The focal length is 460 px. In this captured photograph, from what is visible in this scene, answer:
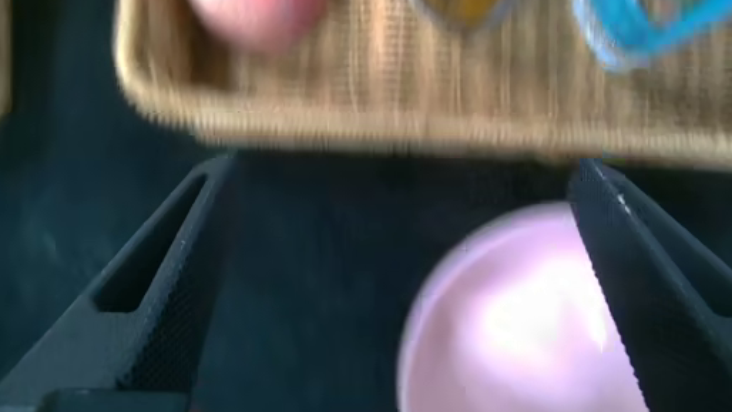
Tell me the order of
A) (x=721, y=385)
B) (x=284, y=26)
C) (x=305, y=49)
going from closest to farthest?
(x=721, y=385)
(x=284, y=26)
(x=305, y=49)

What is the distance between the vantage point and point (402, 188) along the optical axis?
264mm

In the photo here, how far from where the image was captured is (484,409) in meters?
0.26

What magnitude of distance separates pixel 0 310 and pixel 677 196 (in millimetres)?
390

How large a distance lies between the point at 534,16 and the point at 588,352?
0.20 m

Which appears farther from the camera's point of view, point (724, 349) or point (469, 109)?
point (469, 109)

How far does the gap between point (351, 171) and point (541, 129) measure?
10.8 cm

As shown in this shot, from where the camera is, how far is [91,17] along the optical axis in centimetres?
25.8

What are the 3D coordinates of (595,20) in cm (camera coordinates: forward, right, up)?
(24.3, 12.4, 10.0)

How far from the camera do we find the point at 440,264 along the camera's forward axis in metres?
0.26

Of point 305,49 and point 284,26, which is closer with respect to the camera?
point 284,26

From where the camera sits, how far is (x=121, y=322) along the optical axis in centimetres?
7.7

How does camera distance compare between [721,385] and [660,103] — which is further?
[660,103]

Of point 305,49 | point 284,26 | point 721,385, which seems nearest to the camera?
point 721,385

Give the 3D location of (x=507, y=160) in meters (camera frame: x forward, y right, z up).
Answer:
(0.264, 0.082, 0.026)

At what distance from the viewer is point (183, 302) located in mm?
89

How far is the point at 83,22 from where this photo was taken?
0.847 feet

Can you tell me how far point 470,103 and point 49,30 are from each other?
0.24 m

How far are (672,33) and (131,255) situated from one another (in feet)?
0.77

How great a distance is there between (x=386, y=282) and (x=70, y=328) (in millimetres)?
198

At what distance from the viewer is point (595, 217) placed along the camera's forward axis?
0.375ft

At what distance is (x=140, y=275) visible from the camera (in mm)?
88

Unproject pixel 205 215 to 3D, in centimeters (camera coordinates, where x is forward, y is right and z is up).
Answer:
(10.1, -3.5, -0.2)
